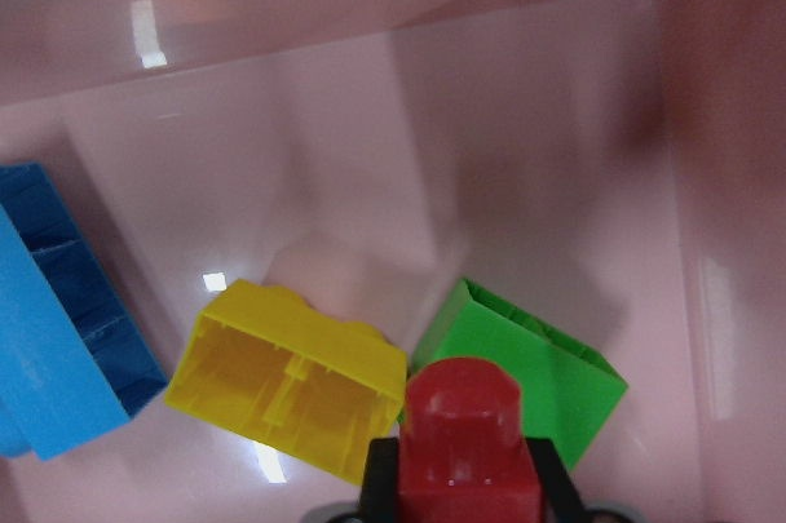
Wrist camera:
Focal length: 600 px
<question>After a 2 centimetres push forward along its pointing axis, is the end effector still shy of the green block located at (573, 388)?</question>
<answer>yes</answer>
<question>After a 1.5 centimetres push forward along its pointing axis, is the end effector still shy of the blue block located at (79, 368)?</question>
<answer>yes</answer>
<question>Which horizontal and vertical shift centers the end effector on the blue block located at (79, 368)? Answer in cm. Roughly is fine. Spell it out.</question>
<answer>left by twelve centimetres, up by two centimetres</answer>
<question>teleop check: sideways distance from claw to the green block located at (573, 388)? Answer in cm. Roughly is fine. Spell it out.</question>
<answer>right by four centimetres</answer>
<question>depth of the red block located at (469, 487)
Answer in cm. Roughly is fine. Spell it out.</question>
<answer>thirteen centimetres</answer>
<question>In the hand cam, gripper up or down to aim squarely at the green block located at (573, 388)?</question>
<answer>up</answer>
